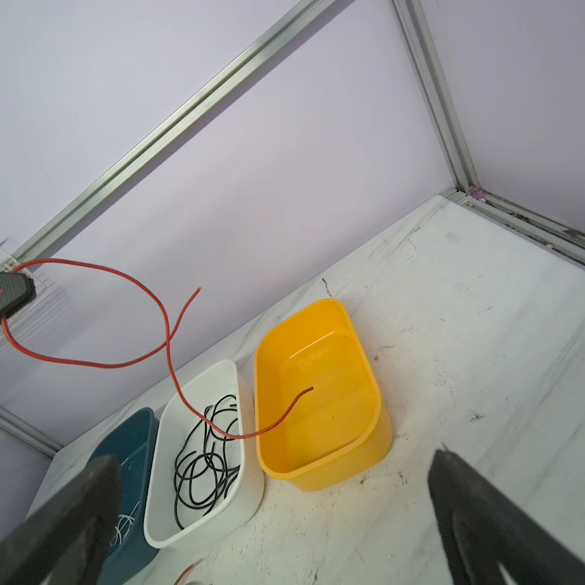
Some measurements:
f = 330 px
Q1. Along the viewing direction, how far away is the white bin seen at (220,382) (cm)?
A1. 59.1 cm

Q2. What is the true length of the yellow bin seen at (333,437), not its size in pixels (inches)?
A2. 9.6 in

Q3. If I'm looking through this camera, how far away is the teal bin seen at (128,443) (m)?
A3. 0.641 m

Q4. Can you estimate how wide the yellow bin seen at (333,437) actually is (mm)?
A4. 169 mm

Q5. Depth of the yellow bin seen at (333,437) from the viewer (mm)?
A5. 419 mm

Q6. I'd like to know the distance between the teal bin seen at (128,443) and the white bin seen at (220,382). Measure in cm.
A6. 23.0 cm

